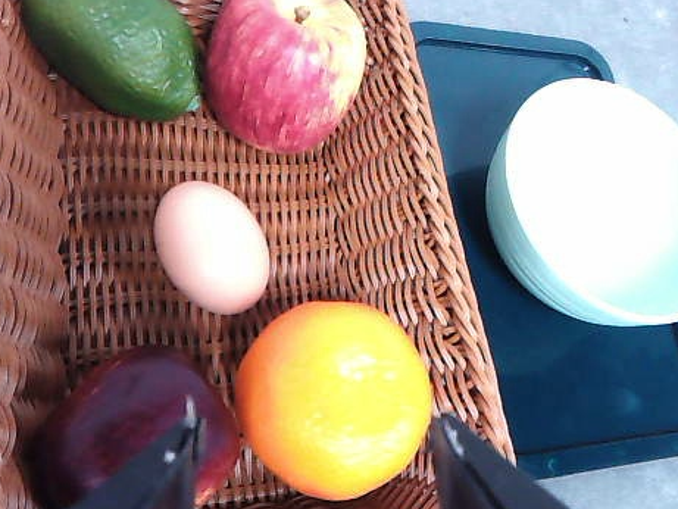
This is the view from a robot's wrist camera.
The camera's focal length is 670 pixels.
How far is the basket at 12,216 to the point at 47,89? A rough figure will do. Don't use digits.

Three inches.

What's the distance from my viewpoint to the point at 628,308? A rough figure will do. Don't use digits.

Fourteen inches.

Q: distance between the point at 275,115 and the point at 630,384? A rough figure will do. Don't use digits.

Ten inches.

